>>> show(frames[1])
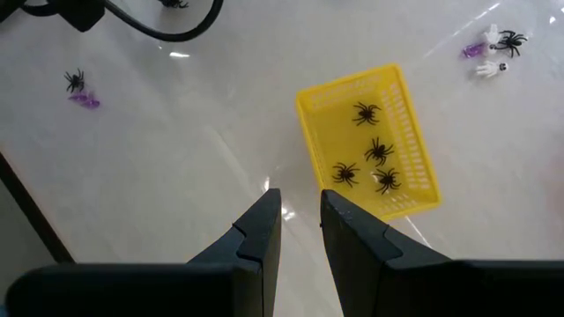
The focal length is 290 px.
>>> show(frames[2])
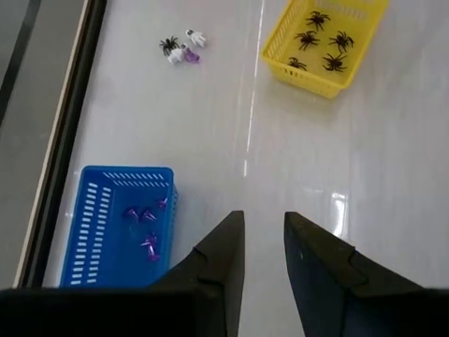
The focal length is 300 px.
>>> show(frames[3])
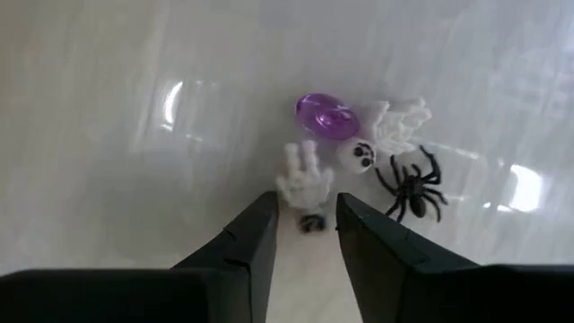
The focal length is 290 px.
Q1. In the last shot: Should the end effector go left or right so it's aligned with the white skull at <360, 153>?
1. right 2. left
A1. 1

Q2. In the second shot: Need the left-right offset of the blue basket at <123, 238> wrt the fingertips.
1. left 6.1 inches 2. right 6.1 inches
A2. 1

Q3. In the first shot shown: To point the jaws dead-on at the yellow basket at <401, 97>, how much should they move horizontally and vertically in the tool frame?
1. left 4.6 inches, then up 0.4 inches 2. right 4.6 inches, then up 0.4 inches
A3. 2

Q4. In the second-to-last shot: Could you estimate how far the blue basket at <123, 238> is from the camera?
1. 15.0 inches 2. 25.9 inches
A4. 1

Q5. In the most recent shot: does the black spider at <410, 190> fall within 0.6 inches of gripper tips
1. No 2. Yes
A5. 1

